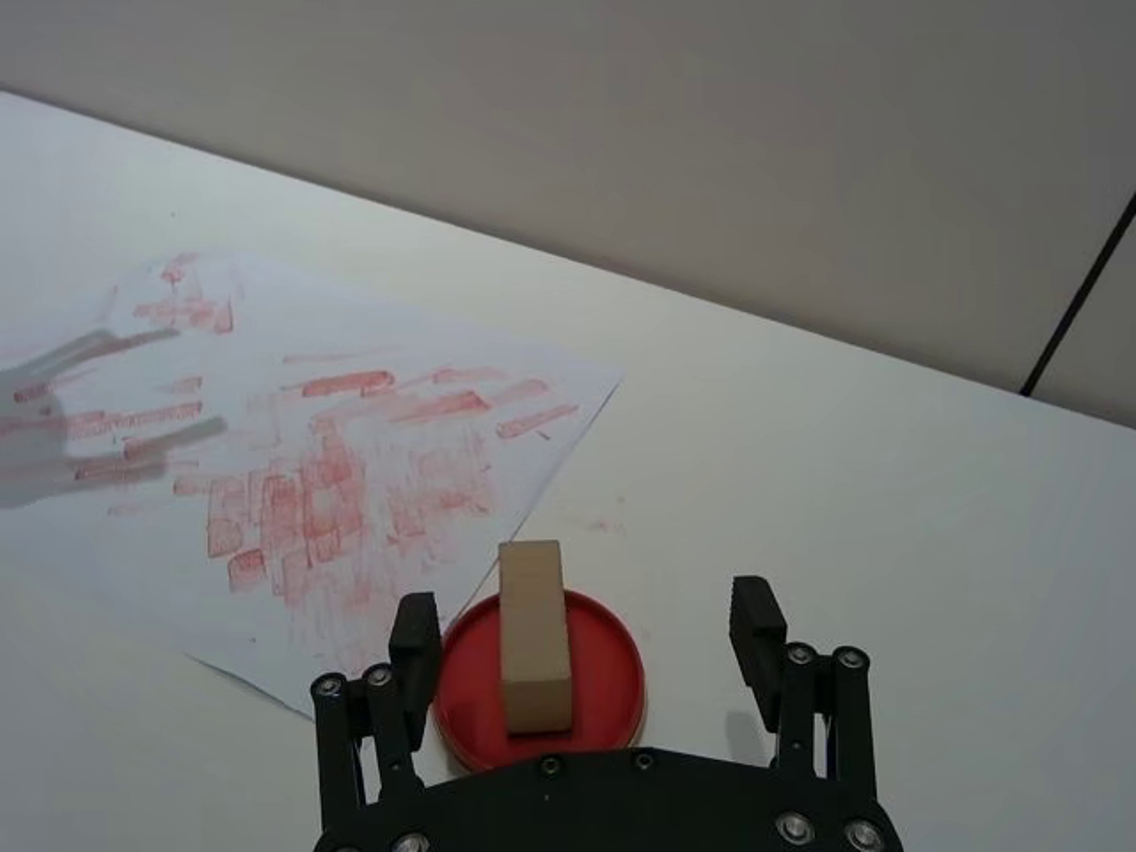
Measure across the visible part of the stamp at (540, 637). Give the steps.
True size ≈ 1.9 cm
Edges: (501, 639), (568, 636)
Apparent size = √((568 − 501)² + (639 − 636)²) = 67 px
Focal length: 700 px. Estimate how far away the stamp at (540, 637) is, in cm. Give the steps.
Depth = focal length × true size / apparent size = 700 × 1.9 / 67 = 19.9 cm
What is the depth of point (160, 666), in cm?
21.8
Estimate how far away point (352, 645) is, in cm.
22.6
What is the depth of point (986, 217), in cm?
32.4
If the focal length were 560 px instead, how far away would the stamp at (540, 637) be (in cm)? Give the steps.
Depth = focal length × true size / apparent size = 560 × 1.9 / 67 = 15.9 cm
